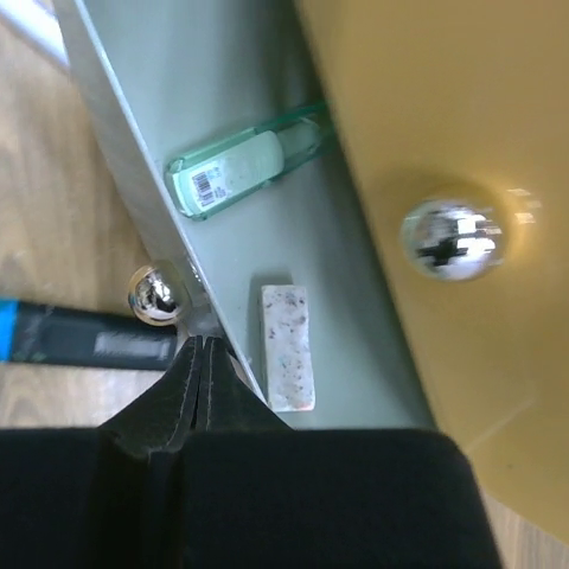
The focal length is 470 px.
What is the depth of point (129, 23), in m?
0.174
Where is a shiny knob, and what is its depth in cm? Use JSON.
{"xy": [453, 242], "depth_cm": 9.8}
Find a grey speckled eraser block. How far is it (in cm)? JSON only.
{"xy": [285, 302], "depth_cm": 19.7}
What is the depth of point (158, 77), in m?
0.180
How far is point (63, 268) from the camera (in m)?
0.208
